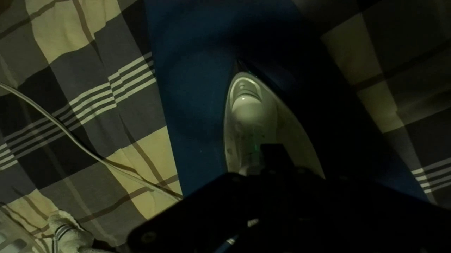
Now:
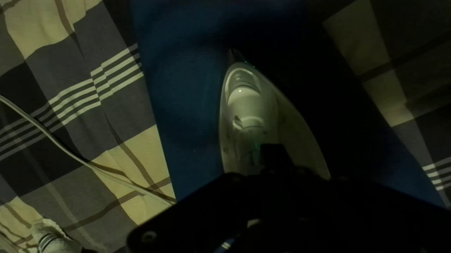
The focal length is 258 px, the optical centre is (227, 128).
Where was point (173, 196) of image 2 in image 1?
[180, 193]
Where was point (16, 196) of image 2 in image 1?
[35, 189]
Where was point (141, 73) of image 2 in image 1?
[154, 79]
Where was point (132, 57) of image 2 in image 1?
[146, 64]
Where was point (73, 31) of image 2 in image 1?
[93, 39]
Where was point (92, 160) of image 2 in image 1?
[106, 157]
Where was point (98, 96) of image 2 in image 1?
[114, 99]
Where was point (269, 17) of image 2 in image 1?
[272, 31]
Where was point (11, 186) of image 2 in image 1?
[32, 180]
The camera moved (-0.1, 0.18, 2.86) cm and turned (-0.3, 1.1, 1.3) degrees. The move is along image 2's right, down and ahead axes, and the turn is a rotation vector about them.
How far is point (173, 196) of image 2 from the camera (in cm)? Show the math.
Same point in image 1: (180, 193)
Lens distortion: small
With the camera's turn undone = (180, 193) rotated by (0.3, -1.1, -1.3) degrees = (176, 193)
Shift in x = 176 − 173 = 3 px, too small to triangulate
Depth by eye ≈ 37.9 cm
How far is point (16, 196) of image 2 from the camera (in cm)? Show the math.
Same point in image 1: (35, 189)
Lens distortion: small
With the camera's turn undone = (35, 189) rotated by (0.3, -1.1, -1.3) degrees = (29, 193)
Shift in x = 29 − 16 = 13 px
Pixels from centre = 29 − 227 = -198 px
Depth = (focal length × move right − pixels from centre × move ahead) / shift = (258 × (-0.1) − (-198) × 2.86) / 13 = (-25.8 − (-566.28)) / 13 = 540.48 / 13 = 41.6 cm
